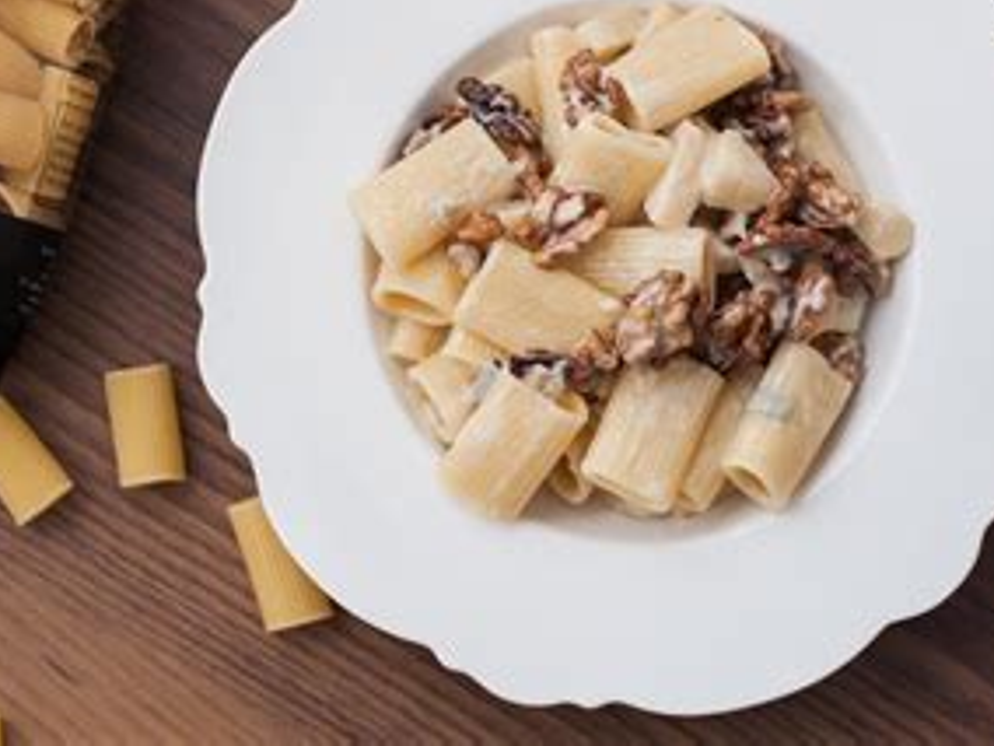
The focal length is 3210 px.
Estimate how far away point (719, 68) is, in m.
0.886
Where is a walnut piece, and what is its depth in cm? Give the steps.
Position in the image: (488, 117)
Opposite edges: (428, 117), (537, 124)
Size in the image = √((537 - 428)² + (124 - 117)²) = 109 px
Physical size ≈ 3.1 cm
Depth = focal length · physical size / size in the image = 3210 · 3.1 / 109 = 91.3 cm
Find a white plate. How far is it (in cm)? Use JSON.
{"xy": [922, 341], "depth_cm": 88.1}
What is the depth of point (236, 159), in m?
0.907
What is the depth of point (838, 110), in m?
0.907
